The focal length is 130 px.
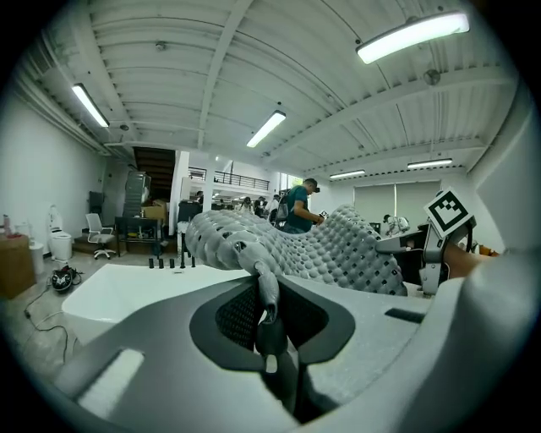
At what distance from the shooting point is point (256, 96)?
1587 mm

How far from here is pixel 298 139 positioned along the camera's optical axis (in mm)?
2542

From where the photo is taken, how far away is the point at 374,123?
171.6 centimetres

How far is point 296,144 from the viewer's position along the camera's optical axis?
2.64 metres

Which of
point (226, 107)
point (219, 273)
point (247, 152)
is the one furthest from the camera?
point (247, 152)

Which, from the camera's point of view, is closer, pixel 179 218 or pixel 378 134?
pixel 378 134

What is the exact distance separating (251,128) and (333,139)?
190.1 centimetres

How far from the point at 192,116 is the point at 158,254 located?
119.94 inches

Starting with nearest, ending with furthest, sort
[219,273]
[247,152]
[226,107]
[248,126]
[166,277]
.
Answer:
[166,277] → [219,273] → [226,107] → [248,126] → [247,152]

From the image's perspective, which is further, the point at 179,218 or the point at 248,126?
the point at 179,218

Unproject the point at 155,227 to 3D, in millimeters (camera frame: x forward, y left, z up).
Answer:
(2277, 2516, -314)

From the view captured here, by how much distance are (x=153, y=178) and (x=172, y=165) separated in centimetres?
102.3

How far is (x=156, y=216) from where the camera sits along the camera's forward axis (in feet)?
8.33

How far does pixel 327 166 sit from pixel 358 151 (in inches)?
52.30

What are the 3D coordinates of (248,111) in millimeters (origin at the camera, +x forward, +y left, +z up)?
(1920, 384, 1848)

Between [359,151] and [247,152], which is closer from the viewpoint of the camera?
[359,151]

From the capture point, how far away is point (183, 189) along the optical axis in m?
4.10

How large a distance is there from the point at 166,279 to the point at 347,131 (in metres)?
3.61

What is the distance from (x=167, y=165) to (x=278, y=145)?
3437 mm

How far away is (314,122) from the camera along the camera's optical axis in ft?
6.85

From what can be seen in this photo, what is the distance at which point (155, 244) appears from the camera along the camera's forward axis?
90.54 inches

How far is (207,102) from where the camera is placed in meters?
1.50

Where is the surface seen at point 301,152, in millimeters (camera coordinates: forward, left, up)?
(3437, -923, 1774)
